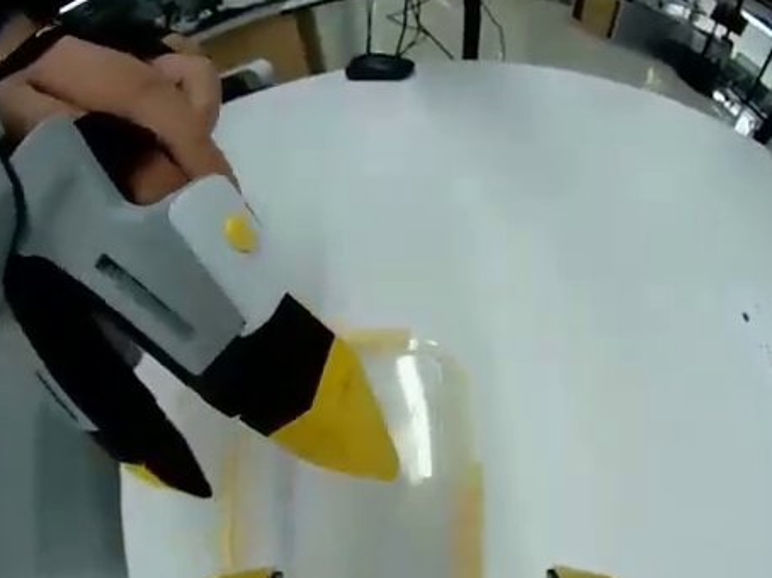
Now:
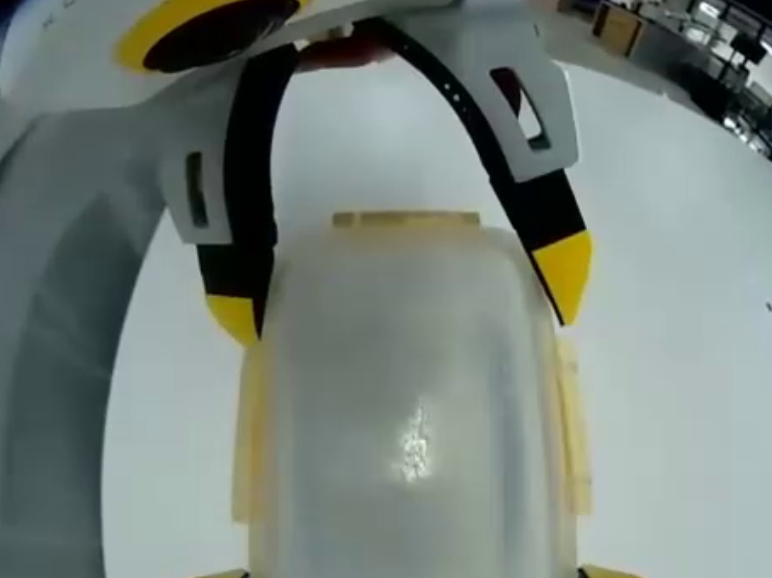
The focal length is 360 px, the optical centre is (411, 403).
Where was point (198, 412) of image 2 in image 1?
hidden
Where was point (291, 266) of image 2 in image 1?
hidden
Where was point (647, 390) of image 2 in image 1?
[589, 434]
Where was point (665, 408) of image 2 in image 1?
[609, 450]
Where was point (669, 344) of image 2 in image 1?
[618, 382]
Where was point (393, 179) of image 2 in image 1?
[342, 241]
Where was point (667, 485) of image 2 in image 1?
[608, 524]
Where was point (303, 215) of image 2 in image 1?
hidden
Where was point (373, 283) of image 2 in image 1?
hidden
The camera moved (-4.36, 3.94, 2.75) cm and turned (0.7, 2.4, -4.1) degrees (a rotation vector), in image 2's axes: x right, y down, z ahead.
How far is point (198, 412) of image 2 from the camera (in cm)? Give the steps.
Same point in image 1: hidden, so can't triangulate
Depth ≈ 18.5 cm
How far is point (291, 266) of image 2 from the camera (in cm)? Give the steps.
Same point in image 1: hidden, so can't triangulate
Depth ≈ 15.4 cm
